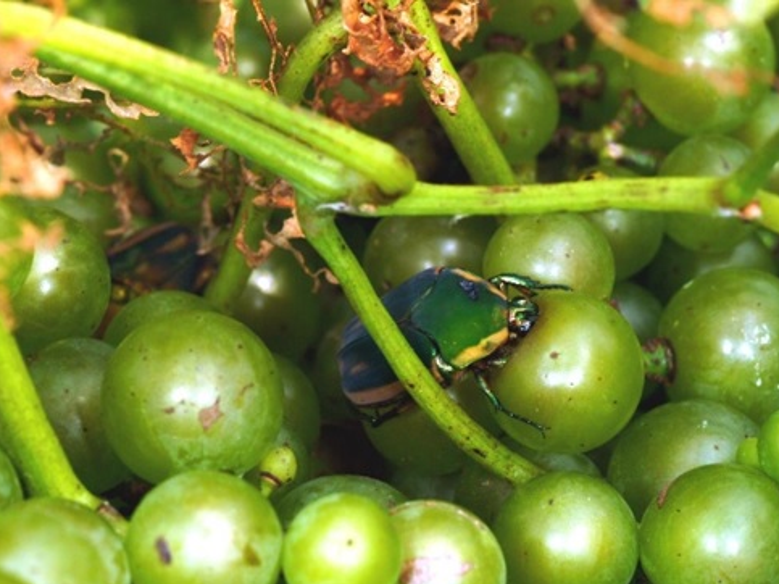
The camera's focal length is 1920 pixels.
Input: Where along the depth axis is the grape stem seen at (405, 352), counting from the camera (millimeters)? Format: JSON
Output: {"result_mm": 183}
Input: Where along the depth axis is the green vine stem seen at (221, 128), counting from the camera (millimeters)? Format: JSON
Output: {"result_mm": 167}
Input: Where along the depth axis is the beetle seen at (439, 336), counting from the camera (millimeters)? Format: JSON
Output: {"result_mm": 194}
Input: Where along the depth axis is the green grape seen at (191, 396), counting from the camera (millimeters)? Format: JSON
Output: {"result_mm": 175}
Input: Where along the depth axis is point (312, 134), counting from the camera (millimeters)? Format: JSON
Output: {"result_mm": 168}
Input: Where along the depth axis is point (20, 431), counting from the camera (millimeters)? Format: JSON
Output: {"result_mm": 170}
